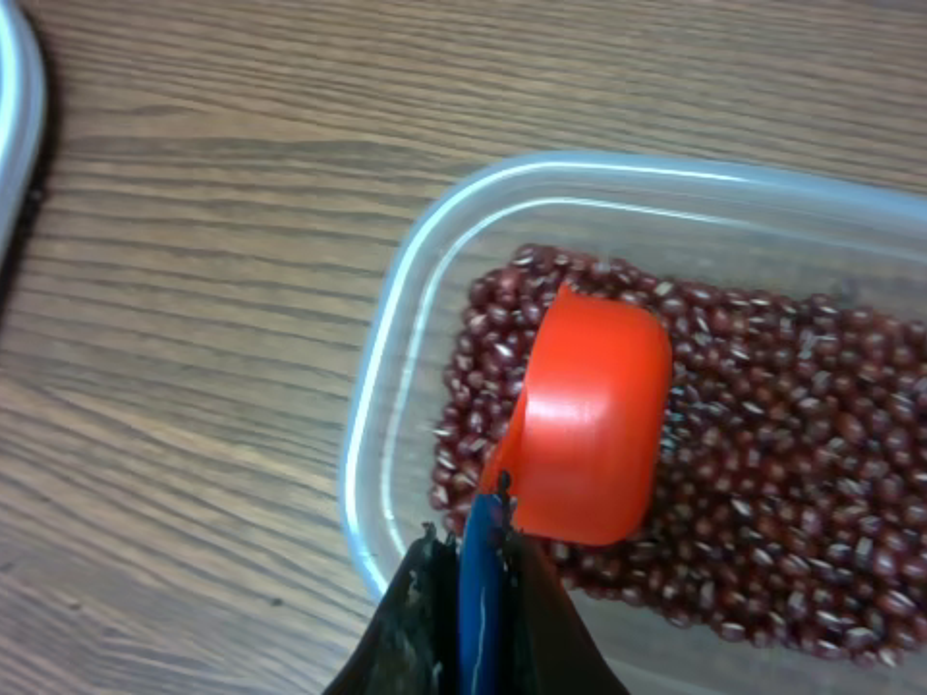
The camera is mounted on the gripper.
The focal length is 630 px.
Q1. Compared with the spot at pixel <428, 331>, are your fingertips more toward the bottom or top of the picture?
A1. Bottom

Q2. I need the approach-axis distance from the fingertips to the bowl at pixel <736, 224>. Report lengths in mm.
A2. 66 millimetres

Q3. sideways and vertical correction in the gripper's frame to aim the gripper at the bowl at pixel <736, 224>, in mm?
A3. 53 millimetres to the right, then 38 millimetres up

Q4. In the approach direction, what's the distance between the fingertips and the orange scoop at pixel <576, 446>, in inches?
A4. 1.6 inches

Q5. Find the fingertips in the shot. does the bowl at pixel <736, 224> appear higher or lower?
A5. Higher

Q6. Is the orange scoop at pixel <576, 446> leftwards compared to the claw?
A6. No

